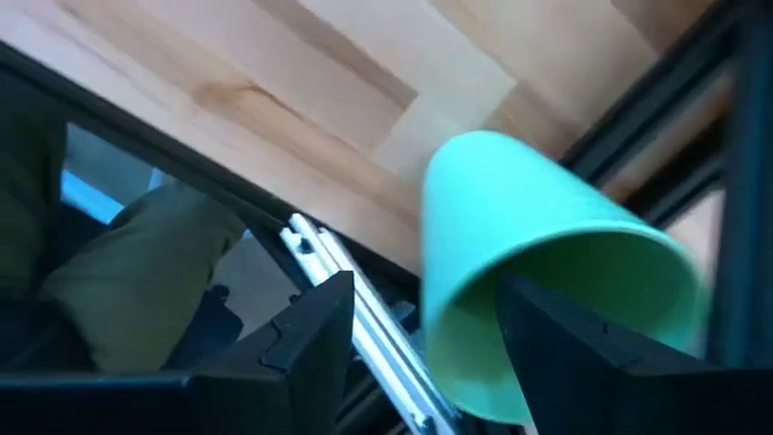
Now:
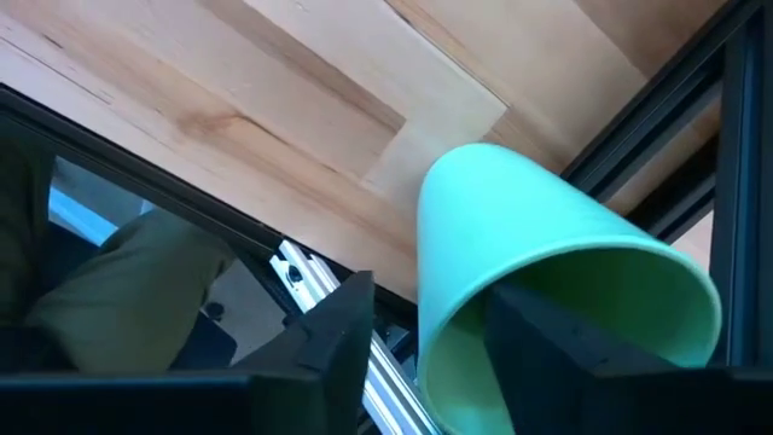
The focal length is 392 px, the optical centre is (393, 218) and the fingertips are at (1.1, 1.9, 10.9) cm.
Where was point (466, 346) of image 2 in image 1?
[471, 326]
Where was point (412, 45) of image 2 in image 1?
[424, 16]
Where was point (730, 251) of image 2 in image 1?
[737, 227]
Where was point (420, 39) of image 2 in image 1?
[432, 9]
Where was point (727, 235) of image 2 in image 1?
[734, 215]
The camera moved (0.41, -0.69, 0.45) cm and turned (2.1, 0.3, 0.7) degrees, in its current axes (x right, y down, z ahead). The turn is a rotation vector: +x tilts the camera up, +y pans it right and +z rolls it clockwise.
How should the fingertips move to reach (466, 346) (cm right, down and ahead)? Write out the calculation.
In image 1: (471, 326)
Lens distortion: small
Corrected for the turn = (471, 326) rotated by (-2.1, -0.3, -0.7) degrees = (471, 341)
Parallax in x = 471 - 466 = 5 px, too small to triangulate
Depth by eye ≈ 13.9 cm
Right of the camera = (x - centre x) * depth / focal length = (466 - 393) * 13.9 / 392 = 2.6 cm
Down from the camera = (y - centre y) * depth / focal length = (346 - 218) * 13.9 / 392 = 4.5 cm
Offset = (right, down, depth) - fingertips = (2.6, 4.5, 13.9) - (1.1, 1.9, 10.9) = (1.5, 2.6, 3.0) cm
Would the fingertips close on that exact spot? no
